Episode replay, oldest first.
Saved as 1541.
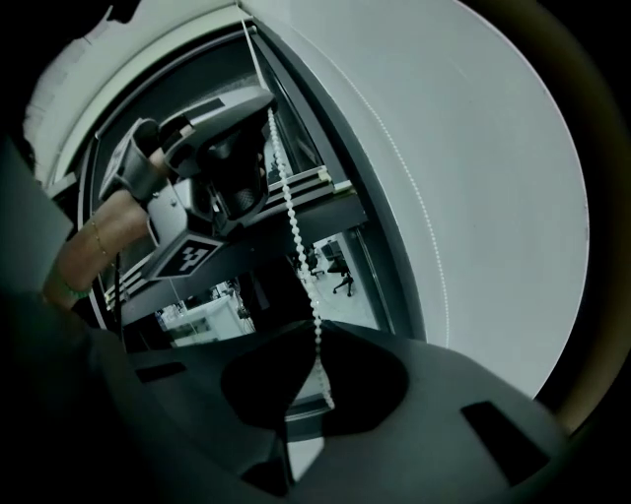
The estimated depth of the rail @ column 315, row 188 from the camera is 0.26 meters.
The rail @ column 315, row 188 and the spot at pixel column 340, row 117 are 0.14 meters apart.
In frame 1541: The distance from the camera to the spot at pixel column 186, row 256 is 0.10 meters.
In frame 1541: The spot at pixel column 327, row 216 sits 0.27 meters from the camera.
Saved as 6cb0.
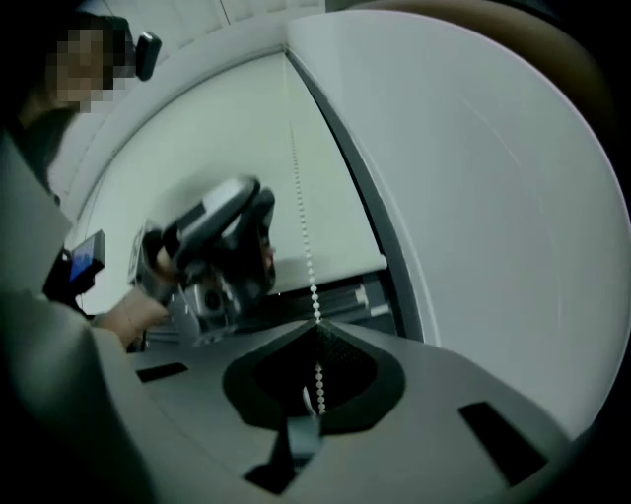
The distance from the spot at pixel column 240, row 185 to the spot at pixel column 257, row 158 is 0.27 meters.
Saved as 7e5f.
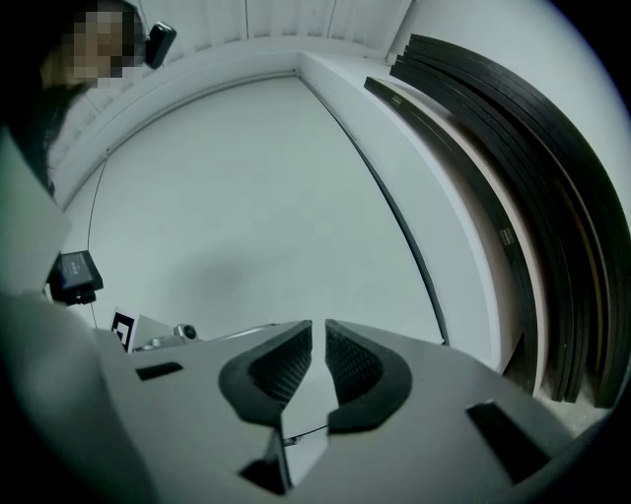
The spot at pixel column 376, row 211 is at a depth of 0.36 meters.
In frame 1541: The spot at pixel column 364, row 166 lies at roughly 0.23 meters from the camera.
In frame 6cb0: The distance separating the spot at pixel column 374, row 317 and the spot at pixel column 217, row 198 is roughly 0.28 meters.
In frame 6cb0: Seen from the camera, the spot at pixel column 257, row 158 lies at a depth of 0.30 meters.
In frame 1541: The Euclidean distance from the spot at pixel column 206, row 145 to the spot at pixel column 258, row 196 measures 0.06 meters.
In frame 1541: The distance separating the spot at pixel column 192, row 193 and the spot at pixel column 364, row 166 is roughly 0.24 meters.
